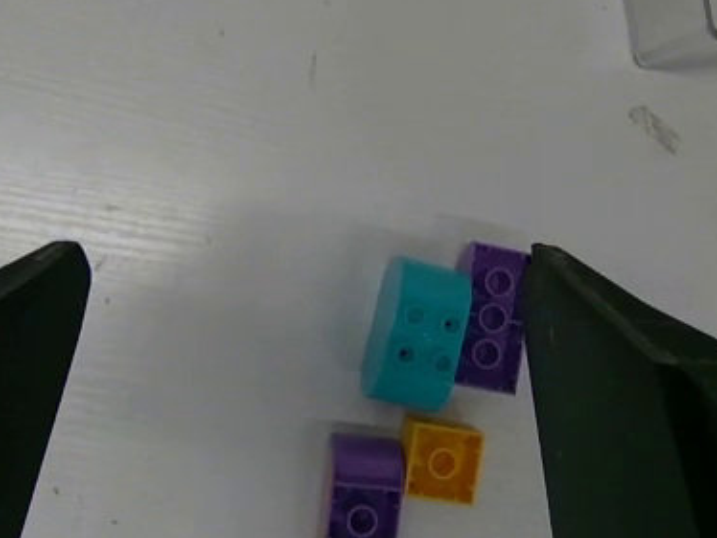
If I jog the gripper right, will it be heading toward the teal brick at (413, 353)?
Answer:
Yes.
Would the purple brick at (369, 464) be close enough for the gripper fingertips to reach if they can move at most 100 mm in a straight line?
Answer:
No.
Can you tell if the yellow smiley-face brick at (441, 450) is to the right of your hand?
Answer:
Yes.
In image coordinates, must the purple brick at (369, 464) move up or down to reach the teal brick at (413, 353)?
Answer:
up
